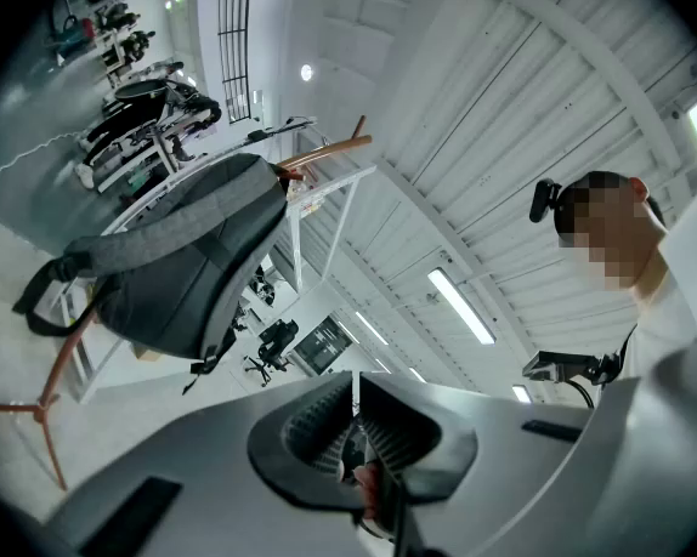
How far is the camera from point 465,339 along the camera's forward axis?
267.9 centimetres

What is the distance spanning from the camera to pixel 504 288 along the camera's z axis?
1659mm

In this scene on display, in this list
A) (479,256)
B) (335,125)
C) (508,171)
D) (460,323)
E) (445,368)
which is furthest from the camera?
(445,368)

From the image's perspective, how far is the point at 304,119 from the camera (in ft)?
3.143

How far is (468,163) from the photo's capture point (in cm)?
124.2

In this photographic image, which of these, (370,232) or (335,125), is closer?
(335,125)

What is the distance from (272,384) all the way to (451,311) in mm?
3448

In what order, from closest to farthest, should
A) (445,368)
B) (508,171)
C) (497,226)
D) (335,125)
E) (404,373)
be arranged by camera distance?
(508,171) < (497,226) < (335,125) < (445,368) < (404,373)

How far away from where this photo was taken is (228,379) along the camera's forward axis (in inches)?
82.15

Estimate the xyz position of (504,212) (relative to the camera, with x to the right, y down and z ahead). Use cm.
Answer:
(135.6, -59.4, 125.4)

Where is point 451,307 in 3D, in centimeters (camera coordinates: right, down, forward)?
(156.2, 43.8, 252.9)

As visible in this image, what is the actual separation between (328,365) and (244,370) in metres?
2.419

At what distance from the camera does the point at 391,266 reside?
3039 millimetres

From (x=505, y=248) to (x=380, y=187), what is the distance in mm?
1579

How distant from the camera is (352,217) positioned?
2975mm

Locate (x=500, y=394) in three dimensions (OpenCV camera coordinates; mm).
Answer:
(3189, 2445, 2706)

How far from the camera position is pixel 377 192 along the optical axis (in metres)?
2.249

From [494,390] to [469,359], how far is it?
1.059 meters

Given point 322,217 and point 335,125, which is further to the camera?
point 335,125

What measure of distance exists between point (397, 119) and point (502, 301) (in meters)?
2.221

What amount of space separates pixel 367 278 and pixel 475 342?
7.496ft

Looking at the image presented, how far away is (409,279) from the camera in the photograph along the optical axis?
290.2 centimetres

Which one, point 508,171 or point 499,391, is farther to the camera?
point 499,391
